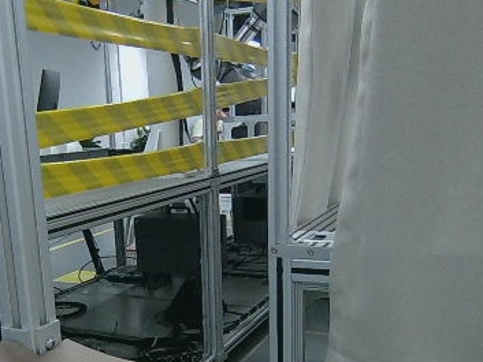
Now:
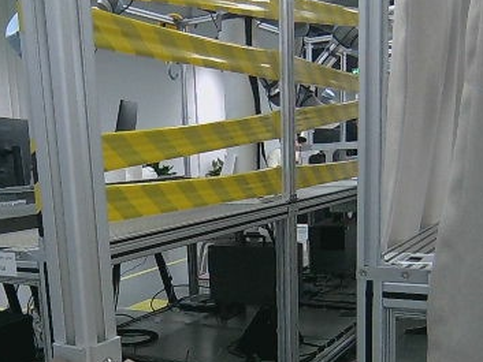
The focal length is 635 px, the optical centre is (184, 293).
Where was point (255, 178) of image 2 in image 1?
[178, 154]
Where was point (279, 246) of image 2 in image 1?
[203, 219]
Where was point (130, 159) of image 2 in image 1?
[57, 137]
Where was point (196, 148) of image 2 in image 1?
[121, 125]
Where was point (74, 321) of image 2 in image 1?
[20, 309]
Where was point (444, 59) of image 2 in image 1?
[347, 51]
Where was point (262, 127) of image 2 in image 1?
[184, 104]
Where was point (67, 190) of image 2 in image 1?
[12, 199]
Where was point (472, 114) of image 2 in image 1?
[366, 110]
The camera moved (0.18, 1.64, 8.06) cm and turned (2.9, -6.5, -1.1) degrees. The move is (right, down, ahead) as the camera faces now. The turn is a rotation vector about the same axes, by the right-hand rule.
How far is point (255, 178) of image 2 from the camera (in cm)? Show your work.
In image 1: (178, 154)
Lens distortion: small
Corrected for the turn = (178, 154) rotated by (-2.9, 6.5, 1.1) degrees = (252, 187)
Shift in y = 187 − 178 = 9 px, too small to triangulate
Depth by eye ≈ 204.3 cm
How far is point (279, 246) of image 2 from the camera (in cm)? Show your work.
In image 1: (203, 219)
Lens distortion: small
Corrected for the turn = (203, 219) rotated by (-2.9, 6.5, 1.1) degrees = (277, 252)
Shift in y = 252 − 246 = 6 px, too small to triangulate
Depth by eye ≈ 225.6 cm
